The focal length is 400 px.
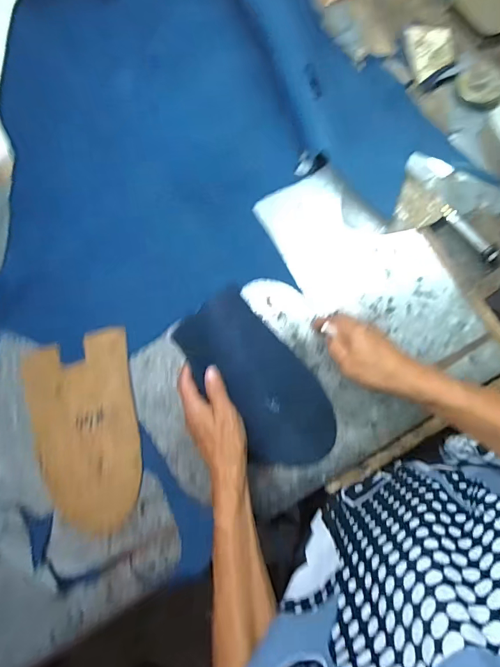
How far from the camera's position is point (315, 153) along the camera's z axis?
58.3 cm

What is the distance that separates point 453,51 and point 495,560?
2.315 ft

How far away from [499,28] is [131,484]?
908 millimetres

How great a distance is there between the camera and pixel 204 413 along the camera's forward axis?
0.495 meters

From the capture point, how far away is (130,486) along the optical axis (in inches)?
22.91

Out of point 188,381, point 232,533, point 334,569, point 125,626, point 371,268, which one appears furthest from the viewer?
point 125,626

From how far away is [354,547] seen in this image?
37.3 cm

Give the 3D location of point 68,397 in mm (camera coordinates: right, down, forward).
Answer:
(-239, 83, 604)

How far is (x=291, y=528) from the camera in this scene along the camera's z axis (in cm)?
56.9

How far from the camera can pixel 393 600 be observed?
289mm

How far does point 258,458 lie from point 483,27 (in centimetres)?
77.8

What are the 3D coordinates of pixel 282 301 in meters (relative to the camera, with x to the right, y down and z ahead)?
(0.052, -0.049, 0.575)

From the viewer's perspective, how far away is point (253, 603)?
42.8 cm

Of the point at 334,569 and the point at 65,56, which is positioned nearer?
the point at 334,569

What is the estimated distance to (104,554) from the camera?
572 millimetres

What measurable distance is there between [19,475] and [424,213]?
673 millimetres

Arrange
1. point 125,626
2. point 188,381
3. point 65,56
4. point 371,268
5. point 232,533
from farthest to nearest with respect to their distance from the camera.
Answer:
point 125,626 → point 65,56 → point 371,268 → point 188,381 → point 232,533

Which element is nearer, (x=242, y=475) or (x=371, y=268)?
(x=242, y=475)

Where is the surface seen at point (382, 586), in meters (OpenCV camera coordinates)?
(0.103, 0.188, 0.309)

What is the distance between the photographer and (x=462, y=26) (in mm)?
618

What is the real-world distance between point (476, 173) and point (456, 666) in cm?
61.5

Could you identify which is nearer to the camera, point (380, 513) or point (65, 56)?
point (380, 513)

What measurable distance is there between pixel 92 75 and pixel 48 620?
2.558ft
